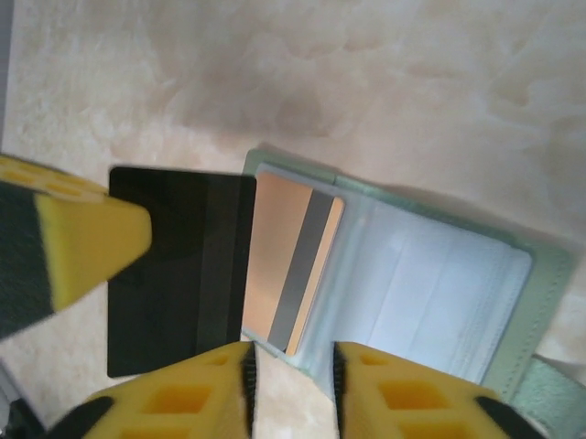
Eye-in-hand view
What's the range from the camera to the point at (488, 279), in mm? 134 millimetres
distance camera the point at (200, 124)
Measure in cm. 24.1 centimetres
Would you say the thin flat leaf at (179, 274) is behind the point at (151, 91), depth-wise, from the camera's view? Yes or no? No
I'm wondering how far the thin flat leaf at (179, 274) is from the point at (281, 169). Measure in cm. 8.4 centimetres
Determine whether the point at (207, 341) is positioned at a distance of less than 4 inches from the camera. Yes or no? No
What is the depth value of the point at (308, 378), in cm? 19.1 centimetres
